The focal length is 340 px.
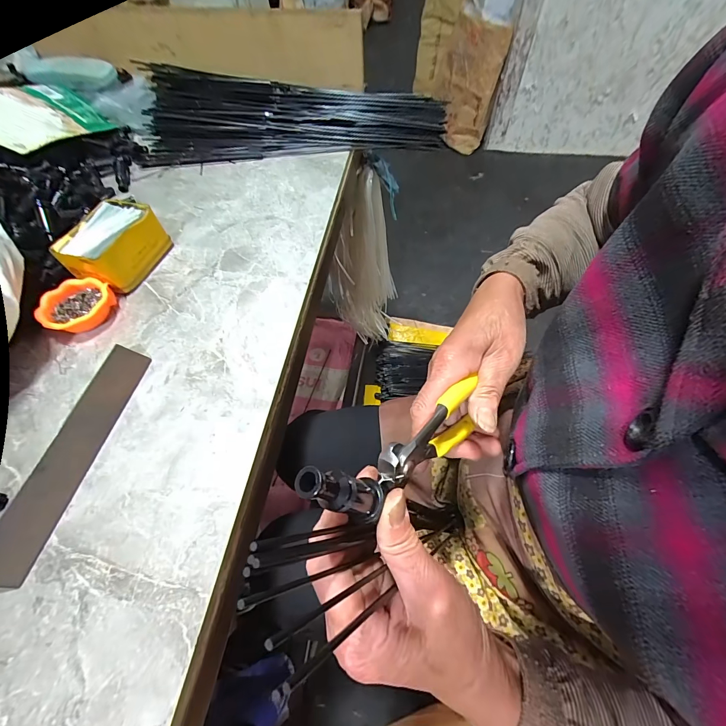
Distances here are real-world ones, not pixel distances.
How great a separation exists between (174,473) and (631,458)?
1.136 ft

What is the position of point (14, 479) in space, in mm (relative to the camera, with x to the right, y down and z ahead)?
(-326, 109, 320)

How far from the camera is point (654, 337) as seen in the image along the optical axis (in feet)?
0.652

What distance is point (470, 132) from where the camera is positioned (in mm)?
2033

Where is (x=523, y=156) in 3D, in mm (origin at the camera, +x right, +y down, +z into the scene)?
(989, -1274, 2105)

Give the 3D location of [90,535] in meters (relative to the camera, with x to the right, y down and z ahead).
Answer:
(-0.230, 0.146, 0.290)

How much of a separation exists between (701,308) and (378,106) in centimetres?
68.7

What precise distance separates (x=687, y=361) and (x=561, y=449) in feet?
0.276

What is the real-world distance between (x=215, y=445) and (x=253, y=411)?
46mm

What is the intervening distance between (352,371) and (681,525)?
39.44 inches

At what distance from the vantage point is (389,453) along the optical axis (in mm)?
198

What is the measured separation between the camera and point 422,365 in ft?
4.012

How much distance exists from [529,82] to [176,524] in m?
2.337

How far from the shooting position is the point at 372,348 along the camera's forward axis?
4.333 feet

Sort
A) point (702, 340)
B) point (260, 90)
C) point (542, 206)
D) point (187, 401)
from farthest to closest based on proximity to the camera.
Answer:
1. point (542, 206)
2. point (260, 90)
3. point (187, 401)
4. point (702, 340)

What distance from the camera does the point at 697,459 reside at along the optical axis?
16.6 cm

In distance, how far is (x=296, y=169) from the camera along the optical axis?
1.994 feet

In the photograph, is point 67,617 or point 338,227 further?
point 338,227

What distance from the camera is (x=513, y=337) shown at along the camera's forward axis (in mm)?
259

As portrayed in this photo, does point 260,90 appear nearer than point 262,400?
No

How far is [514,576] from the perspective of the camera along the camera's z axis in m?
0.341

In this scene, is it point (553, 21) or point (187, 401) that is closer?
point (187, 401)

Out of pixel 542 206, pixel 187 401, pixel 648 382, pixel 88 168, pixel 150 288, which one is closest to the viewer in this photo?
pixel 648 382
